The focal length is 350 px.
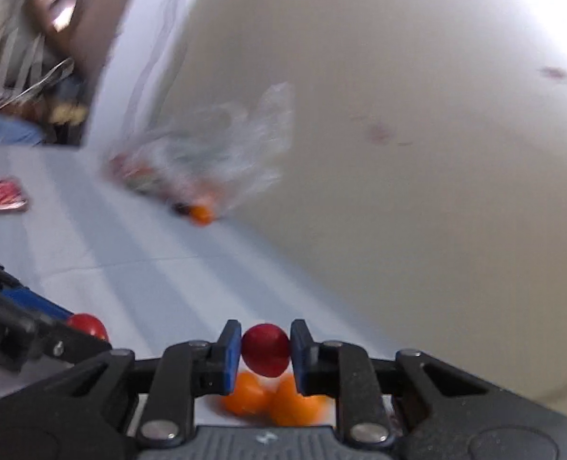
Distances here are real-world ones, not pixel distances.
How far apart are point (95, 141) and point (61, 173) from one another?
325 mm

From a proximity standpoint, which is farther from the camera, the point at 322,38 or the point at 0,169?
the point at 322,38

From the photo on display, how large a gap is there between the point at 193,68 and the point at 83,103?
0.869 ft

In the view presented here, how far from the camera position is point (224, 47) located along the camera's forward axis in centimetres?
63.5

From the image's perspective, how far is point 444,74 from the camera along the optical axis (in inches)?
15.46

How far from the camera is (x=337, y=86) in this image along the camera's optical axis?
1.604ft

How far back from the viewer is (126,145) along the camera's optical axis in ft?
1.790

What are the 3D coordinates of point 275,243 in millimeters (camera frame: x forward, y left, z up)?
(551, 12, -21)

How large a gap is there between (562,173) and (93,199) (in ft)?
1.890

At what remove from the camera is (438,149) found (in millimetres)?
404

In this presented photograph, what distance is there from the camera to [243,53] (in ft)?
1.979

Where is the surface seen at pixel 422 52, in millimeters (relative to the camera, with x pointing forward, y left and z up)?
(409, -188, 239)

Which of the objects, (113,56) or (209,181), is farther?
(113,56)

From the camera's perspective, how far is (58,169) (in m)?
0.452

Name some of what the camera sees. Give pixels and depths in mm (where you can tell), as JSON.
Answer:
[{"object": "smaller red tomato", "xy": [266, 349], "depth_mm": 126}, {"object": "orange fruit", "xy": [201, 214], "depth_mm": 499}, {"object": "clear plastic bag", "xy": [205, 163]}]

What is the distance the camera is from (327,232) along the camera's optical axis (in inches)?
19.60

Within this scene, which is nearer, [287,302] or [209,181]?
[287,302]

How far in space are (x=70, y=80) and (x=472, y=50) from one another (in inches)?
29.94
